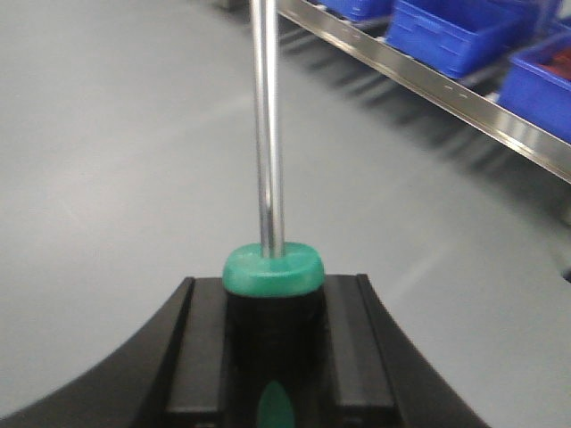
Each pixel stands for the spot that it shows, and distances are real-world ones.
Can you estimate how far the spot at pixel [357, 49] is from the spot at pixel [537, 107]?
Answer:
0.68 m
Given the spot at pixel [357, 49] and the spot at pixel [70, 248], return the one farther from the camera.
Answer:
the spot at pixel [357, 49]
the spot at pixel [459, 297] vs the spot at pixel [225, 119], which is further away
Answer:
the spot at pixel [225, 119]
Less than 4 m from the camera: is that where the spot at pixel [324, 178] is?
Answer:
yes
